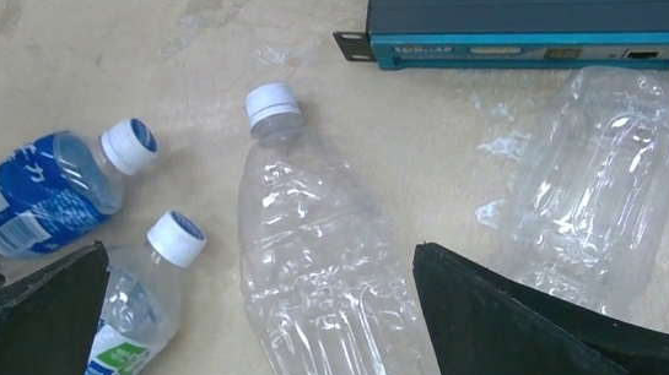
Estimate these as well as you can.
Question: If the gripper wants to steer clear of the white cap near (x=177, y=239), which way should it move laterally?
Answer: Right.

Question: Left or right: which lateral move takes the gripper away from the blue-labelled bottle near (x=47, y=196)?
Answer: Right.

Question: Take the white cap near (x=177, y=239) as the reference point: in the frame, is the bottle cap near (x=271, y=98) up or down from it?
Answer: Up.

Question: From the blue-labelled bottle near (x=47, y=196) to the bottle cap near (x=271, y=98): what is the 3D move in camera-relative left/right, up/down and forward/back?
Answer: Right: 12.9 cm, up: 5.7 cm and forward: 0.4 cm.

